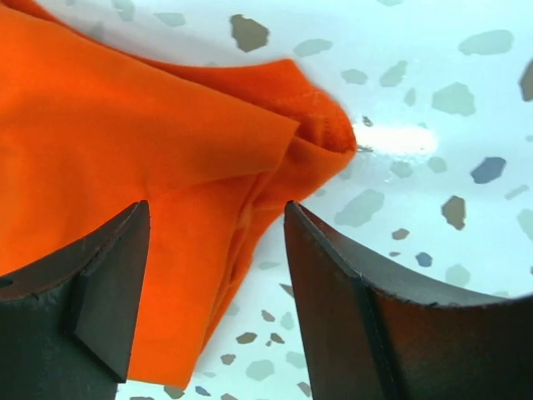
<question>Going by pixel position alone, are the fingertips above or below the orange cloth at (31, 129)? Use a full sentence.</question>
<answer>In the image, the fingertips are below the orange cloth at (31, 129).</answer>
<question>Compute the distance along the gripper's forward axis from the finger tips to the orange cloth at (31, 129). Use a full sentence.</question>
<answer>Ignoring sideways offset, the orange cloth at (31, 129) is ahead of the fingertips along the tool axis by 1.5 inches.</answer>
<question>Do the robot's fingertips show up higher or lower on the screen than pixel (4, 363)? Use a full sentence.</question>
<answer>The robot's fingertips are higher in the photo.</answer>
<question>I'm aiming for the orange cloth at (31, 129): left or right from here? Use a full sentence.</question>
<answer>To line up with the orange cloth at (31, 129), the gripper must shift left.</answer>
